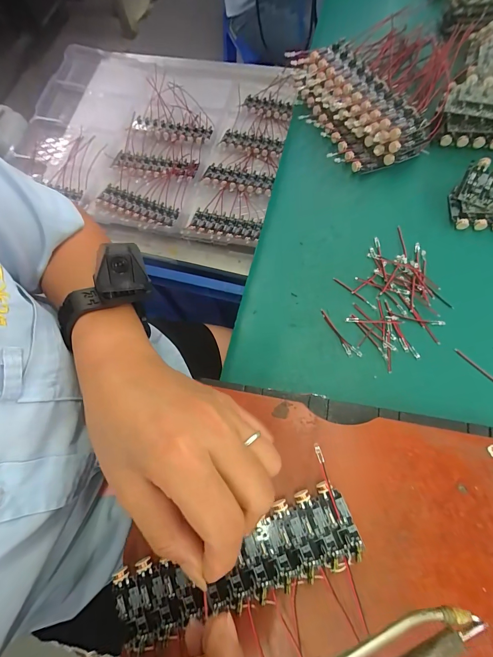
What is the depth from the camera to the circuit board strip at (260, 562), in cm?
19.0
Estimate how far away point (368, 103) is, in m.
0.329
